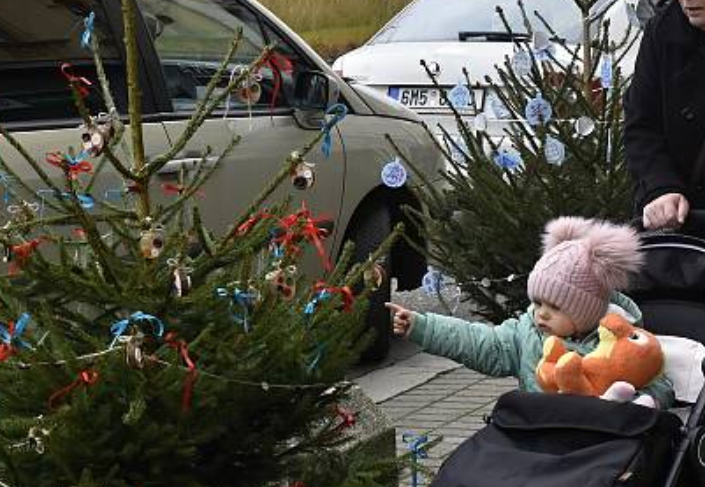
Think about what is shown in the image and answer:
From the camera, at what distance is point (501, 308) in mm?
7607

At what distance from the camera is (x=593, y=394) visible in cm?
446

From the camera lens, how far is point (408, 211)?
7.63m

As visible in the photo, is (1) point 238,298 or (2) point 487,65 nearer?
(1) point 238,298

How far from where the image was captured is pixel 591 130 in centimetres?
739

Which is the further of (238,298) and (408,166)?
(408,166)

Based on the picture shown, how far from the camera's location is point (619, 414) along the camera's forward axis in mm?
4153

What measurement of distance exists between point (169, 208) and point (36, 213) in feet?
1.50

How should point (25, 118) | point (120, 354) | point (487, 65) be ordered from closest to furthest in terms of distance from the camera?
point (120, 354)
point (25, 118)
point (487, 65)

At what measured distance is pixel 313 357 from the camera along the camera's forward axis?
435 cm

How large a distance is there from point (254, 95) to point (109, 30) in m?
3.01

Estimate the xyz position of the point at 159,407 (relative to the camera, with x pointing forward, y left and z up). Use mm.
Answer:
(4178, 401, -339)

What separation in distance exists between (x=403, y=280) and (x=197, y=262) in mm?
5139

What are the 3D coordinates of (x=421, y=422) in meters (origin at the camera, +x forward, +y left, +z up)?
(7.64, -0.26, -0.68)

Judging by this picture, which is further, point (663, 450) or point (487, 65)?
point (487, 65)

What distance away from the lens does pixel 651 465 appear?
4.12 m

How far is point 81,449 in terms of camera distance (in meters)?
4.13

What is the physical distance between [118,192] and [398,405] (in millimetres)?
3257

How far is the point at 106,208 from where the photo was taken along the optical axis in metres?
4.35

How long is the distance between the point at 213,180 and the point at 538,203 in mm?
1315

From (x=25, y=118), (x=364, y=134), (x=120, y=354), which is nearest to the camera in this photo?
(x=120, y=354)

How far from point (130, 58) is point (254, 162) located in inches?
144

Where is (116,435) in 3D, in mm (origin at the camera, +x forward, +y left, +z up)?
(4171, 487, -396)
